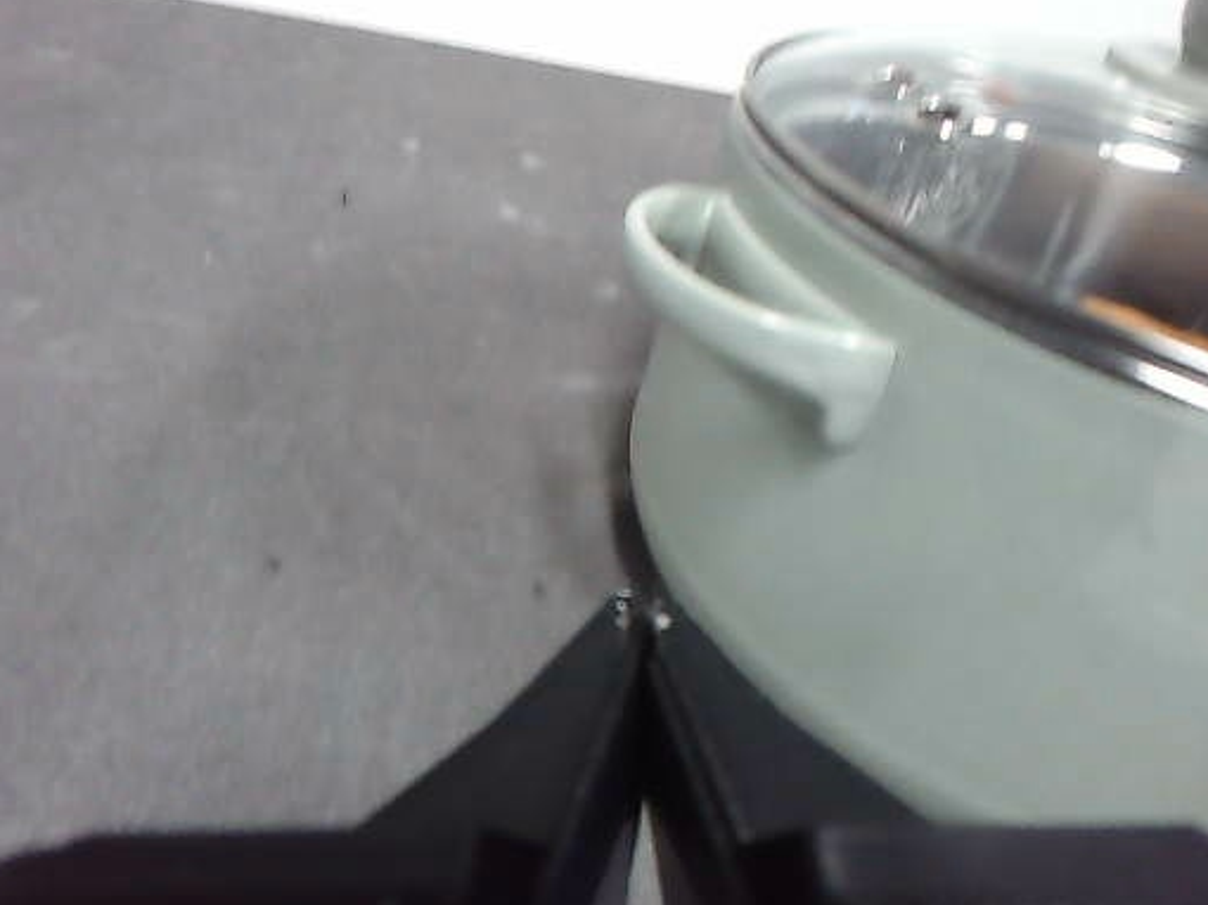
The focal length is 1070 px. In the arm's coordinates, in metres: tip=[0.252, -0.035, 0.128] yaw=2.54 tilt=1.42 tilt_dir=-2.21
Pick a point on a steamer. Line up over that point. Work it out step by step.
Steamer: at (979, 548)
Where the gripper would land: below the image
Gap right in the image ≈ 0.072 m
Gap up in the image ≈ 0.066 m
Image right, in the arm's axes = (cos(yaw), sin(yaw)) = (cos(2.54), sin(2.54)) = (-0.824, 0.566)
Image up, in the arm's axes = (-sin(yaw), cos(yaw)) = (-0.566, -0.824)
Move = gap right × image right + gap up × image up = 0.072 × (-0.824, 0.566) + 0.066 × (-0.566, -0.824) = (-0.097, -0.014) m
Target = tip + move = (0.252, -0.035) + (-0.097, -0.014) = (0.155, -0.049) m
Length of the move = √((-0.097)² + (-0.014)²) = 0.098 m
Lined up already (within 0.02 m)? 0.098 ≥ 0.02, so no
